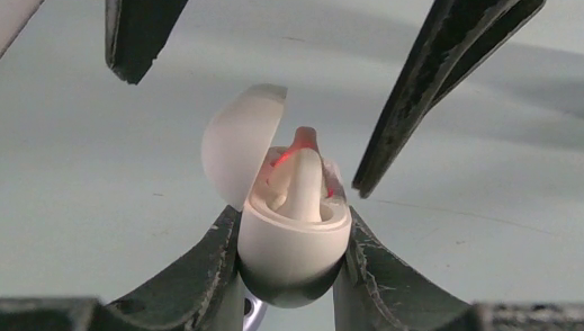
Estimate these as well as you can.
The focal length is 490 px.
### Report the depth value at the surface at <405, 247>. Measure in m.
Approx. 0.434 metres.

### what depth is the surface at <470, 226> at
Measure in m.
Approx. 0.445 metres.

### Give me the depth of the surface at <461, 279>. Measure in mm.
Approx. 419 millimetres.

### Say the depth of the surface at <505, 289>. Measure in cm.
Approx. 41.4 centimetres.

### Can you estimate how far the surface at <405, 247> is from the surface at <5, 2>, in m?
Approx. 0.512 metres.

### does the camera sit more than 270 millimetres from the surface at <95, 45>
Yes.

